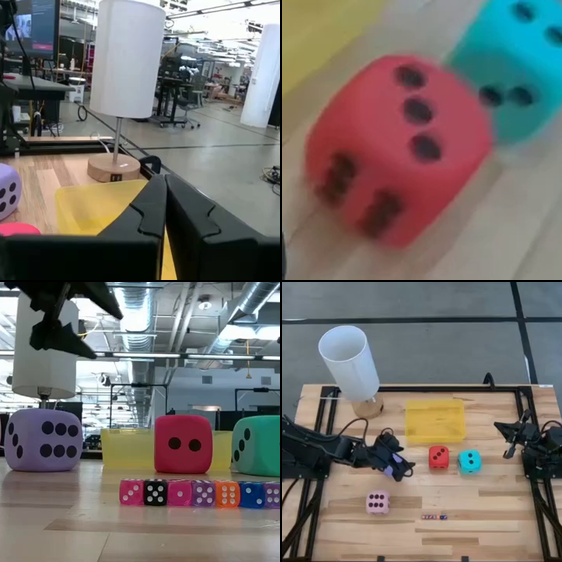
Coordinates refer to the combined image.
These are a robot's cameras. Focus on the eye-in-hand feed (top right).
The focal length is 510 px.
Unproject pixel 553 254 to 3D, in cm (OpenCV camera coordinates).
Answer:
(9.0, 7.8, 34.1)

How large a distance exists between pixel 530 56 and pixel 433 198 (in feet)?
0.399

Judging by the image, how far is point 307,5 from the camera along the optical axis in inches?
14.91

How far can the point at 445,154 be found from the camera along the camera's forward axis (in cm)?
25.2

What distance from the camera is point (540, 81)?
0.318 metres

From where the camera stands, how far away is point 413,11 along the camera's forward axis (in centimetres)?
41.6

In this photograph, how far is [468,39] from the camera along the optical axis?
33.0 centimetres

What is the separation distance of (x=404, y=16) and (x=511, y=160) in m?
0.143

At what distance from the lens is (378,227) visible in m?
0.277

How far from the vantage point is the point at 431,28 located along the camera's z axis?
41.2cm

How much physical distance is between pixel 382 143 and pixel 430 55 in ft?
0.557

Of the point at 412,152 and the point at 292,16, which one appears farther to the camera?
the point at 292,16

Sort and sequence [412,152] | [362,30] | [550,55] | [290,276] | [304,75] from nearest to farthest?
[412,152]
[290,276]
[550,55]
[304,75]
[362,30]

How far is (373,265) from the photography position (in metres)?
0.294

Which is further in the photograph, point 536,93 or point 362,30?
point 362,30

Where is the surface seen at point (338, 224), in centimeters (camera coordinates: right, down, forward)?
(-4.9, 5.0, 30.0)

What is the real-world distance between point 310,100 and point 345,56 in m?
0.048
